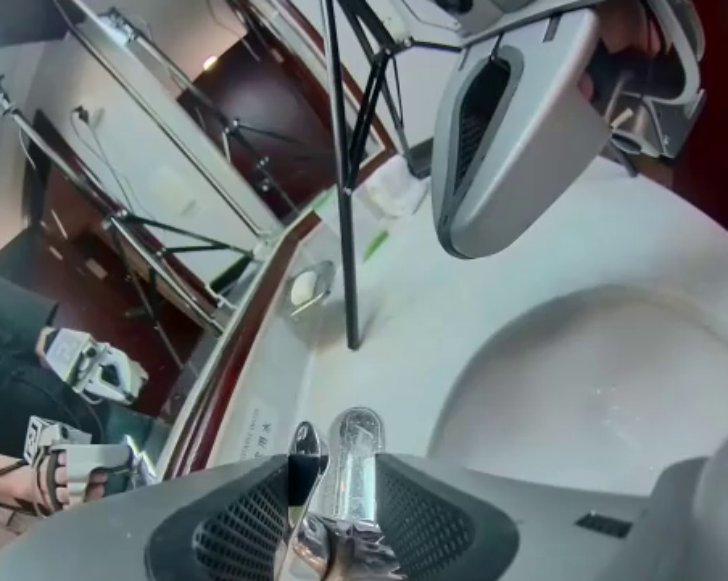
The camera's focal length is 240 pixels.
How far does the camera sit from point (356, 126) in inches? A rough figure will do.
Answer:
~11 inches
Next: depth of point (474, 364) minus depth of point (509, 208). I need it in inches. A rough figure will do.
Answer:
~6 inches
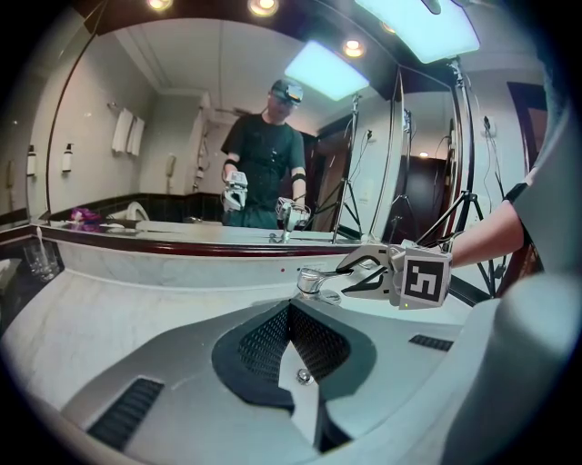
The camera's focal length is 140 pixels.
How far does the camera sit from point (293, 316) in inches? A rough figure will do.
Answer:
~4 inches
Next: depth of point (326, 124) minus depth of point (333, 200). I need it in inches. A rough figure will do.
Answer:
~27 inches
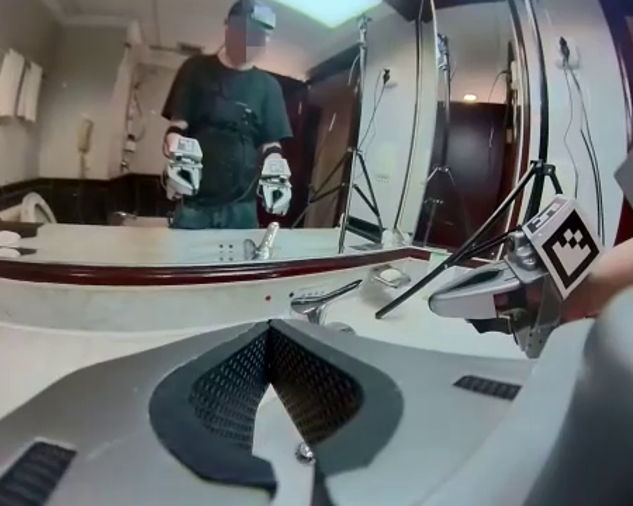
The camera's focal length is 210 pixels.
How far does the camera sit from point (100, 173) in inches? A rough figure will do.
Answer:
~42 inches
